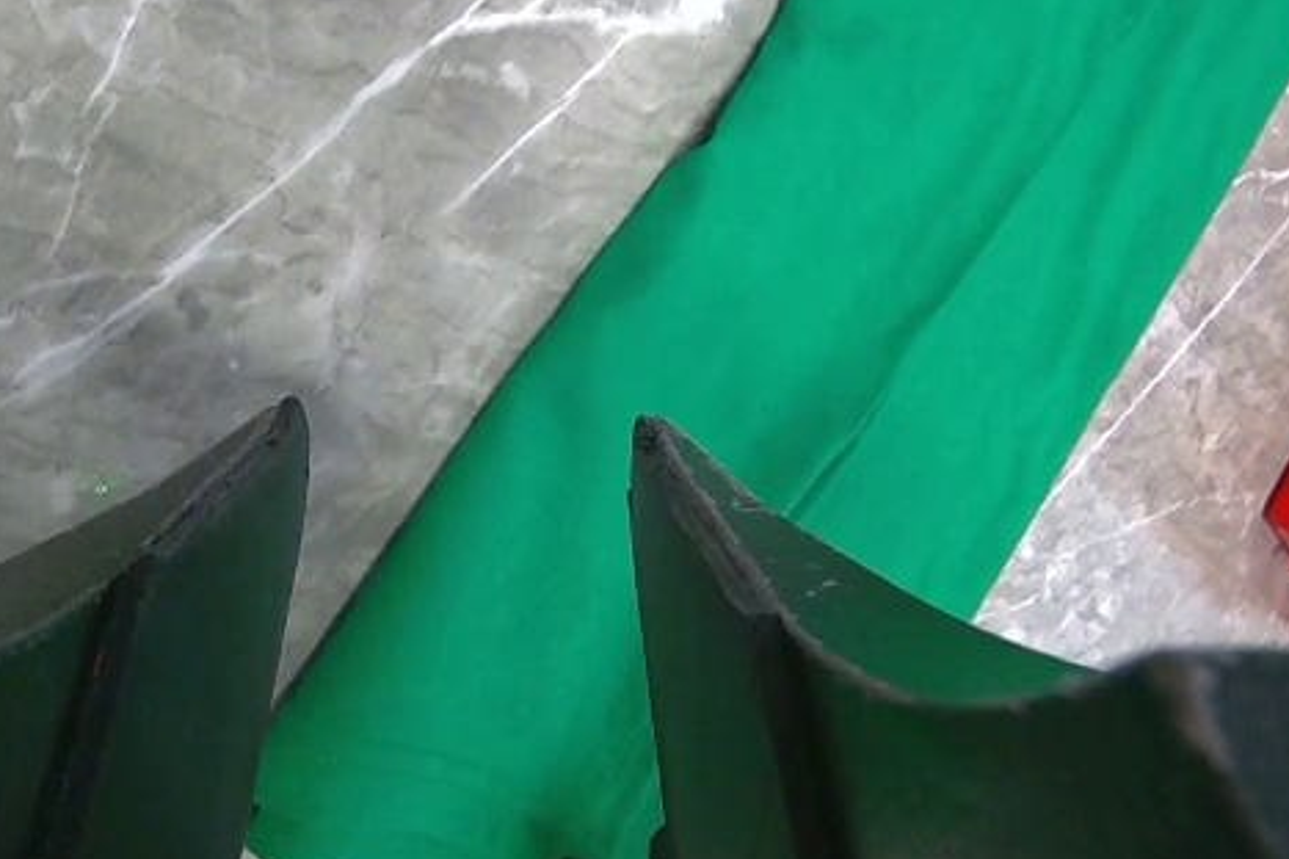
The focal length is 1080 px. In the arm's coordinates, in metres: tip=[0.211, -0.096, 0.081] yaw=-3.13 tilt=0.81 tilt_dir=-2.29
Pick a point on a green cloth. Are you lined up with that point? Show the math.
Green cloth: at (884, 294)
Spot straight below the gripper: (262, 302)
Offset right in the picture: about 0.176 m
Offset up in the picture: about -0.024 m
Picture right, in the arm's axes = (cos(yaw), sin(yaw)) = (cos(-3.13), sin(-3.13)) = (-1.000, -0.012)
Picture up, in the arm's axes = (-sin(yaw), cos(yaw)) = (0.012, -1.000)
Move = offset right * picture right + offset up * picture up = 0.176 * (-1.000, -0.012) + (-0.024) * (0.012, -1.000) = (-0.176, 0.022) m
Goal = tip + move = (0.211, -0.096) + (-0.176, 0.022) = (0.035, -0.074) m
Length of the move = sqrt((-0.176)^2 + 0.022^2) = 0.177 m
Lined up (within 0.02 m)? 0.177 >= 0.02, so no
